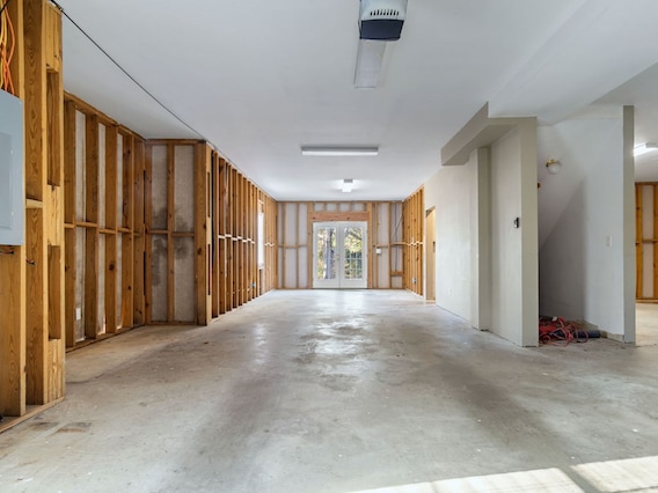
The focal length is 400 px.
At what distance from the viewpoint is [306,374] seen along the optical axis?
12.2 ft

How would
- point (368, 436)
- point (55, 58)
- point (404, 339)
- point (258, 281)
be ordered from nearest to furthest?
point (368, 436), point (55, 58), point (404, 339), point (258, 281)

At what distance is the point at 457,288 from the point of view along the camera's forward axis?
736 centimetres

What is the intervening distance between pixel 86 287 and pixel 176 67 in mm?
3032

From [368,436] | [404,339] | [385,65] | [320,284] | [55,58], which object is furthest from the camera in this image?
[320,284]

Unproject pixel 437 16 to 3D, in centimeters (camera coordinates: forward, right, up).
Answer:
(304, 82, 174)

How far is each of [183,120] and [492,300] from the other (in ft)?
16.5

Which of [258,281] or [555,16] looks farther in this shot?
[258,281]

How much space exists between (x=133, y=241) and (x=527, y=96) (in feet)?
18.5

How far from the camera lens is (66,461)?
2.19m

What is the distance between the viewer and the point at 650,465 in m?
2.09

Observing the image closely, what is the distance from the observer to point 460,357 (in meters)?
4.36

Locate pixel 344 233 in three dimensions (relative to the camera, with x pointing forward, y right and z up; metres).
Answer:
(13.38, 0.52, 0.44)

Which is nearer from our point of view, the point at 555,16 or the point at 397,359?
the point at 555,16

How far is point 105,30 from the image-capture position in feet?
10.8

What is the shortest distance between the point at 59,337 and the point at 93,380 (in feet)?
2.48

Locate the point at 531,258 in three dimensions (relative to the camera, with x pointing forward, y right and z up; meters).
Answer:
(4.80, 2.42, -0.15)

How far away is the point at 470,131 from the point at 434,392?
3680 mm

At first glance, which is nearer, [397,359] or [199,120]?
[397,359]

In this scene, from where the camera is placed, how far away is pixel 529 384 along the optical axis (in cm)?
341

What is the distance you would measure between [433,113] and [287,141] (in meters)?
2.37

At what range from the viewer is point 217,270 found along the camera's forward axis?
692cm

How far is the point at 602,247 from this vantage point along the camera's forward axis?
17.4 feet
